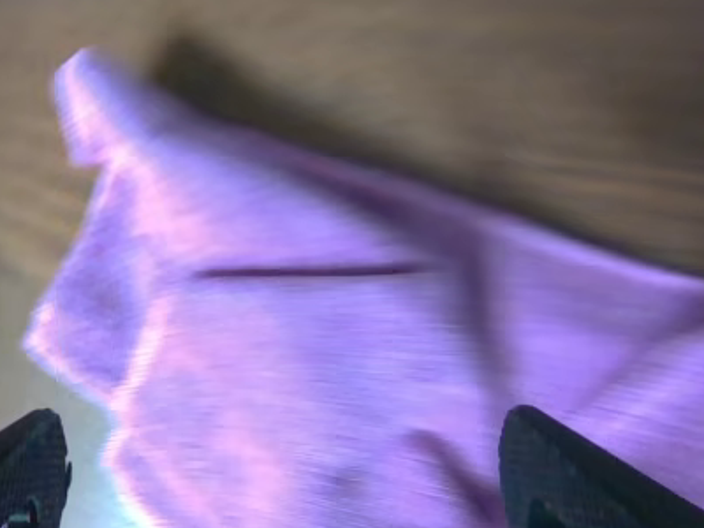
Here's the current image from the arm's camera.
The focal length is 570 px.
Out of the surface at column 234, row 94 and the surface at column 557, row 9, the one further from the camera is the surface at column 234, row 94.
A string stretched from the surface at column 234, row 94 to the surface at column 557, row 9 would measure 11 centimetres.
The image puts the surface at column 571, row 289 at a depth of 18 centimetres.
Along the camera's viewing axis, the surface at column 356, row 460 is 20 centimetres out.
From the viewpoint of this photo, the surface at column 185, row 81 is 21 centimetres away.
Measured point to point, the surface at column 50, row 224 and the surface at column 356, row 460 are 16 centimetres apart.
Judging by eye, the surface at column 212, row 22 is 20 centimetres from the camera.
